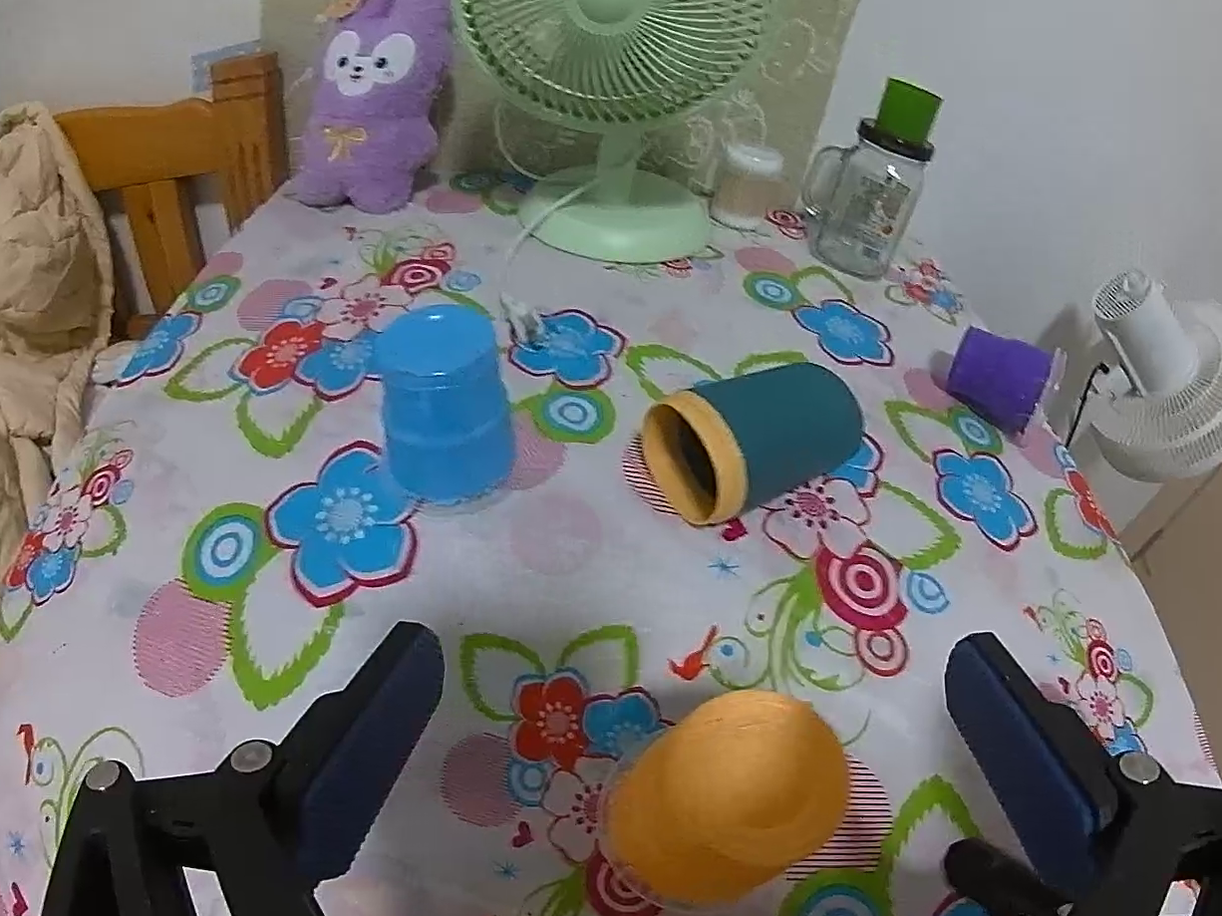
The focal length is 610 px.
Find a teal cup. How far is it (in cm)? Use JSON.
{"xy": [754, 436], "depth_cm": 28.4}
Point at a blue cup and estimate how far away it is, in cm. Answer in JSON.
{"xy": [445, 406], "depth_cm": 24.3}
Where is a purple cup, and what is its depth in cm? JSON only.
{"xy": [1003, 376], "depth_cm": 39.9}
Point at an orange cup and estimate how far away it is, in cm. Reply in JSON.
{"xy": [729, 794], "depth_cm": 14.2}
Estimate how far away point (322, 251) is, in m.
0.41
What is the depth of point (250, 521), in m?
0.25
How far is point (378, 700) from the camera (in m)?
0.09
